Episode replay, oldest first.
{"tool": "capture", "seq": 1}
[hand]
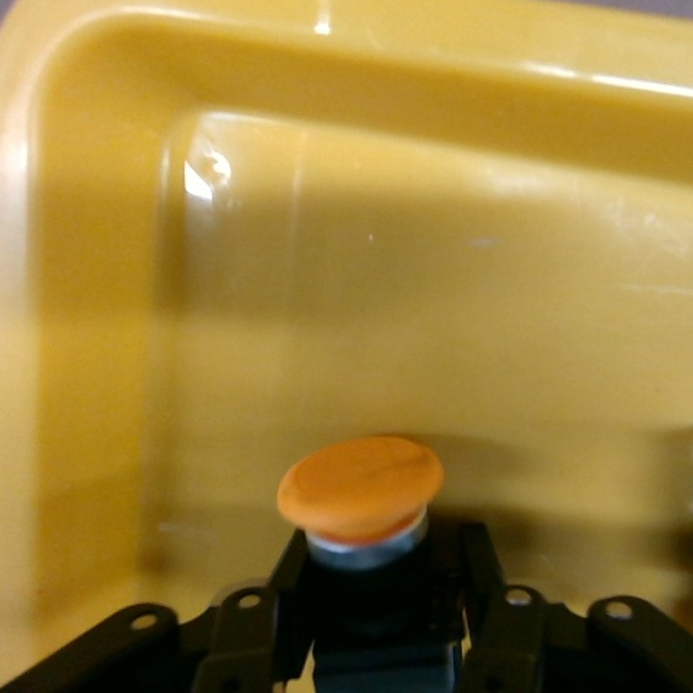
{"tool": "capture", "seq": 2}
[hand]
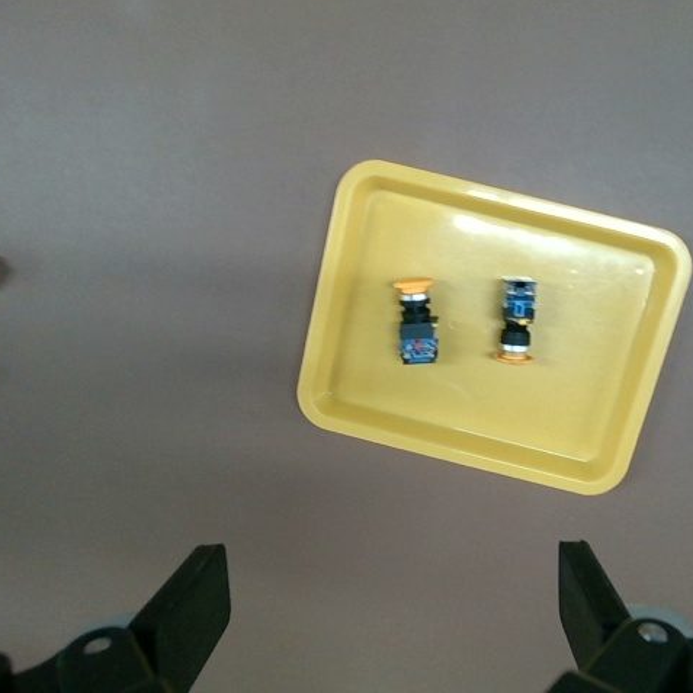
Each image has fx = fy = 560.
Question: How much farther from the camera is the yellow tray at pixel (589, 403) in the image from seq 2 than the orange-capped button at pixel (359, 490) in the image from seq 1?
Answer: 0.438m.

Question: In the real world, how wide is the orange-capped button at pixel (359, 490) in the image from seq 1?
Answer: 0.038m.

